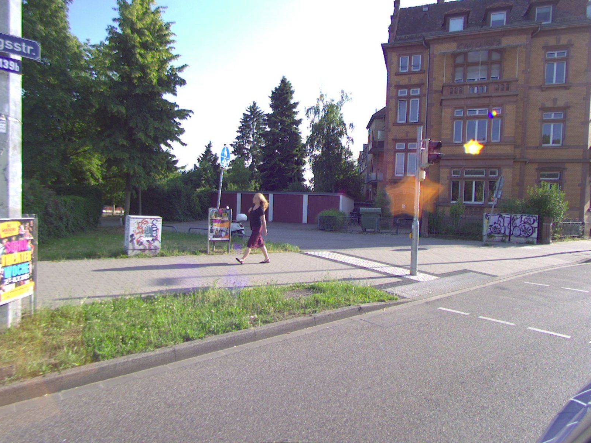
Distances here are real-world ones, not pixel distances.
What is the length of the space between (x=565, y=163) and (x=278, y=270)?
23.1 metres

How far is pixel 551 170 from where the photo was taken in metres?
23.6

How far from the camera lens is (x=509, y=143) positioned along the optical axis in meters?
22.5

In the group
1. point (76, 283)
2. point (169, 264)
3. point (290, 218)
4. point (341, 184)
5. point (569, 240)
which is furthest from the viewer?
point (341, 184)

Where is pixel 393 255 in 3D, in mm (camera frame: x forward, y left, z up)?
(11463, -3025, -1020)

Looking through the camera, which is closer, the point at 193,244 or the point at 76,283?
the point at 76,283

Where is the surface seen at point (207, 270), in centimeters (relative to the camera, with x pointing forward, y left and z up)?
(778, 187, -100)

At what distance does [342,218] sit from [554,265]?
13850mm

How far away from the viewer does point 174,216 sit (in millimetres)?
24956

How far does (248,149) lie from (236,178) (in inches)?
1340

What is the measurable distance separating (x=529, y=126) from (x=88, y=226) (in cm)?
2610

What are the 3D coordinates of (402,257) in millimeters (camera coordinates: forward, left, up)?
(11142, -3223, -1057)

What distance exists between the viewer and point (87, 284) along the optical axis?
6.02 metres

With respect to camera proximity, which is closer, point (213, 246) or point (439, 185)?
point (213, 246)

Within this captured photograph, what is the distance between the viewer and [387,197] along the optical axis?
87.1ft

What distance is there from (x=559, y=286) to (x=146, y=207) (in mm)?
23767

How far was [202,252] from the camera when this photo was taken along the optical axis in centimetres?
991

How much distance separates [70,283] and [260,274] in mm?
3418

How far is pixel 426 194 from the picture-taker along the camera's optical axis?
25195 mm

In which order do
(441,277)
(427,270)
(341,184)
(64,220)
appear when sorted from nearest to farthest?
(441,277)
(427,270)
(64,220)
(341,184)

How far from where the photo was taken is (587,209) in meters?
22.9

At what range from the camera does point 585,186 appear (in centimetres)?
2287

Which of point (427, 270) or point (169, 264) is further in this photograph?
point (427, 270)
